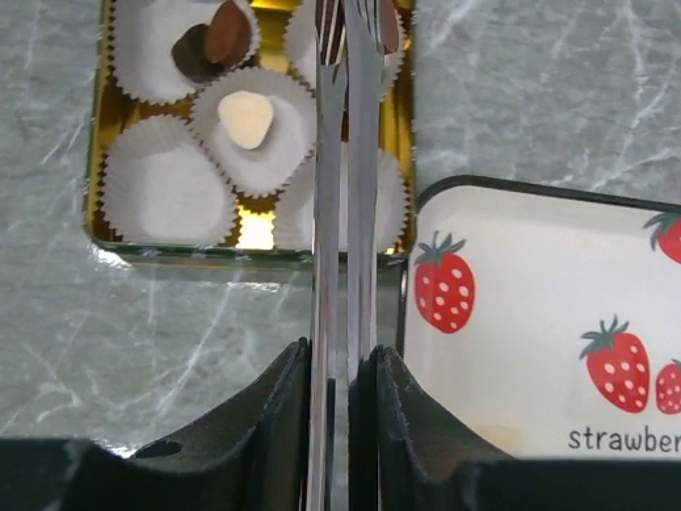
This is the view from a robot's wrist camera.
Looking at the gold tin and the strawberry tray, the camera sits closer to the gold tin.
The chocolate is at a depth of 0.301 m.
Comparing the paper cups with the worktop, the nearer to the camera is the paper cups.
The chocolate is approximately 0.026 m in width.
